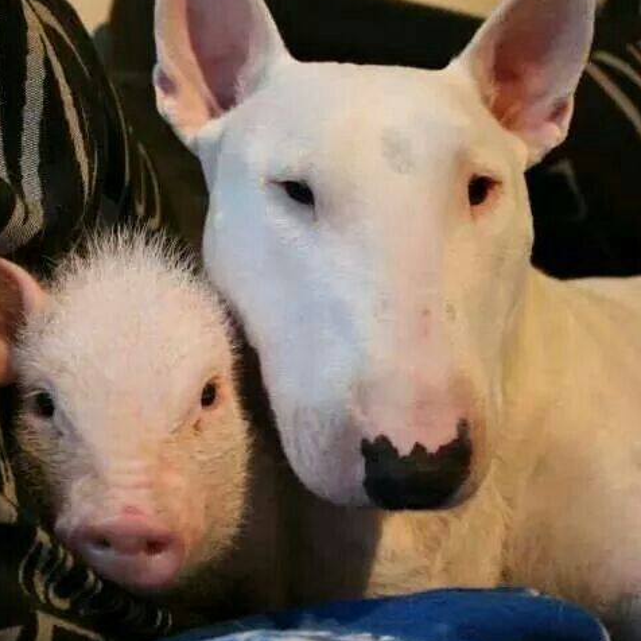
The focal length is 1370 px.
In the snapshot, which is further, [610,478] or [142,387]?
[610,478]

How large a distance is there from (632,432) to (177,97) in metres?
0.40

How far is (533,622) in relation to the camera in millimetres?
759

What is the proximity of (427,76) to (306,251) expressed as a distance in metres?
0.17

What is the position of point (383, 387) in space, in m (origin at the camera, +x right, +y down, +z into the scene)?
(0.03, 0.03, 0.71)

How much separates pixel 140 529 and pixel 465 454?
0.17 metres

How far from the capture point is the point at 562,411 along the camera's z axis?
3.19 ft

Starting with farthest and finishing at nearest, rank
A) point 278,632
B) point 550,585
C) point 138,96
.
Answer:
1. point 138,96
2. point 550,585
3. point 278,632

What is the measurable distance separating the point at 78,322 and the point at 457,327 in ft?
0.72

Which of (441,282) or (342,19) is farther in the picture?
(342,19)

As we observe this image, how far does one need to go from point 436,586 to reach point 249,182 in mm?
283

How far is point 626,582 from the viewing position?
0.90 meters

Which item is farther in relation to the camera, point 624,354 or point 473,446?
point 624,354

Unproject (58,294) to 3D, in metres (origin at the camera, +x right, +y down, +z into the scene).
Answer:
(-0.16, -0.02, 0.82)

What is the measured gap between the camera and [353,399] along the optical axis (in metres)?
0.72

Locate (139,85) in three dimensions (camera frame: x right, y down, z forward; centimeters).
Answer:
(-19, -25, 144)

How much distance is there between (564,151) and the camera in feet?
4.92

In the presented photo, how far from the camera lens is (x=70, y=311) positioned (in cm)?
80

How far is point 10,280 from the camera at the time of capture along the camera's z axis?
0.80 metres

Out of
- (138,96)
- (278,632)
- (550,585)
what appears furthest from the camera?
(138,96)

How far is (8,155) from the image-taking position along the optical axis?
2.77 feet

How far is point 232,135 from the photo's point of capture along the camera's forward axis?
0.91 meters

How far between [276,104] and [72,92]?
0.47 feet
